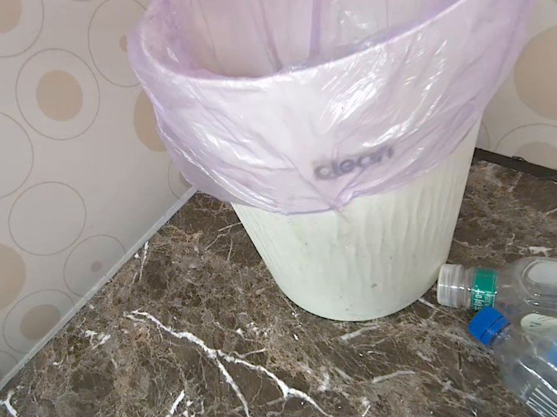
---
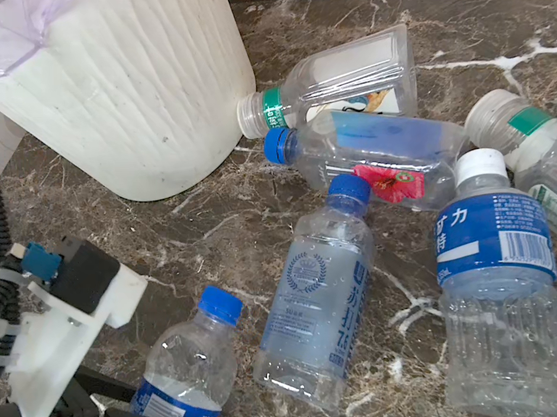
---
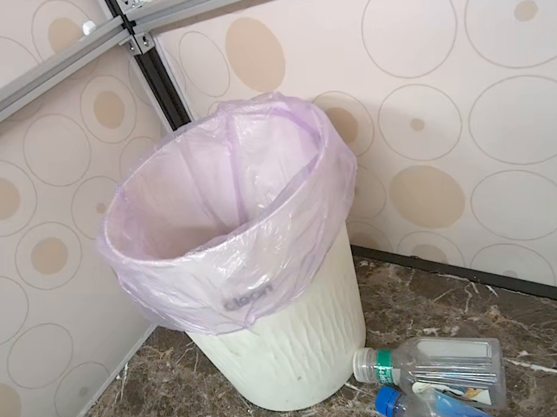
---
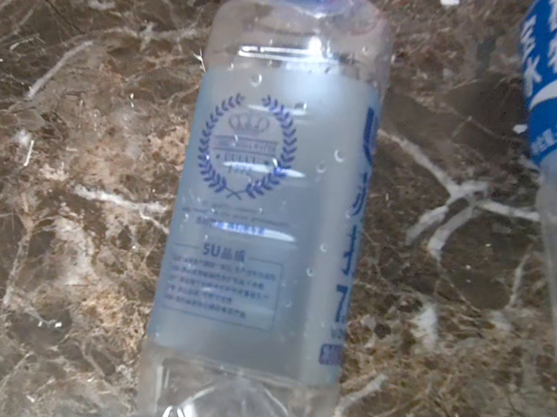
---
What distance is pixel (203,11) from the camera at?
Roughly 18.9 cm from the viewpoint.

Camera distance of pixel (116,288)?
Estimated at 16.7 cm.

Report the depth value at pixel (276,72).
11.3 cm.

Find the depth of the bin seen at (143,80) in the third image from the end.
31.2 cm or so.

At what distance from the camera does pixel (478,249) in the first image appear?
Maybe 45.8 cm.

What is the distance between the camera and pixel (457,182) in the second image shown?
That's 28.5 cm.

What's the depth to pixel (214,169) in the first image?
It's about 29.1 cm away.

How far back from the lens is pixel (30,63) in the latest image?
19.8 cm from the camera.

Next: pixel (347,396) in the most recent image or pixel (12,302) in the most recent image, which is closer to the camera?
That would be pixel (347,396) in the most recent image.

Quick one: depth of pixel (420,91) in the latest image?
Around 16.6 cm.

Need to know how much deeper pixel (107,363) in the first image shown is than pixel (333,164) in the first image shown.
Estimated 22.6 cm.

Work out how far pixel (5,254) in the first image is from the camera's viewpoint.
Around 50.5 cm.

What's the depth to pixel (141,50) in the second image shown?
The depth is 29.8 cm.

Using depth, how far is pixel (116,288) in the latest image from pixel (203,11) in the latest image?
roughly 12.5 cm

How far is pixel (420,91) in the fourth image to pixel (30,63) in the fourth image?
Just about 18.5 cm.

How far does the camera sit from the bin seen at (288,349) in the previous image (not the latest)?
42.6 cm.

